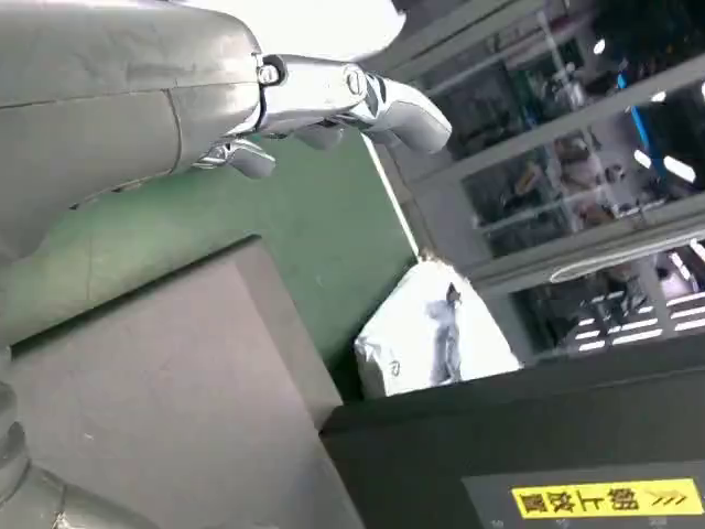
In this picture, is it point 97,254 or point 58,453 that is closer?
point 58,453

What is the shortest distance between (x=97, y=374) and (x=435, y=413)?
16.9 cm

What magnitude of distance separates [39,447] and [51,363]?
0.030 m

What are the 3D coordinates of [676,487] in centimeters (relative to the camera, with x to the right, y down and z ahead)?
(14.5, 10.0, 21.6)

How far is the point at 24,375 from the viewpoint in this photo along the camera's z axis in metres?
0.161

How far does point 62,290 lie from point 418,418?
19.3cm

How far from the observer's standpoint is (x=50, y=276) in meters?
0.207

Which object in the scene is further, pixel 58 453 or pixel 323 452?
pixel 323 452

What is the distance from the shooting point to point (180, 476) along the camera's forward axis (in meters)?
0.201

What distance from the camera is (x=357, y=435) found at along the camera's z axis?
0.922ft

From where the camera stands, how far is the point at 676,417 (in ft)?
0.678

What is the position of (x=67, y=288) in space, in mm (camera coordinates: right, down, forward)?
(-133, 11, 212)

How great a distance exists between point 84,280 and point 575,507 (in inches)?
10.51

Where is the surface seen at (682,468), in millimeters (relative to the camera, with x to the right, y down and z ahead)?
(146, 90, 212)

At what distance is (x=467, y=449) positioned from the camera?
25.4 centimetres

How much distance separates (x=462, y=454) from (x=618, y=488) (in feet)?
0.241

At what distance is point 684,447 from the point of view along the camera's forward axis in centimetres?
20.9

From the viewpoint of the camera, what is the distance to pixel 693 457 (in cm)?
20.9

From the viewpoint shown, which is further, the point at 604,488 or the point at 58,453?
the point at 604,488

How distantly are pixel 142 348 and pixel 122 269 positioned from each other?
2.24 inches

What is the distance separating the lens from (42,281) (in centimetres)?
20.3
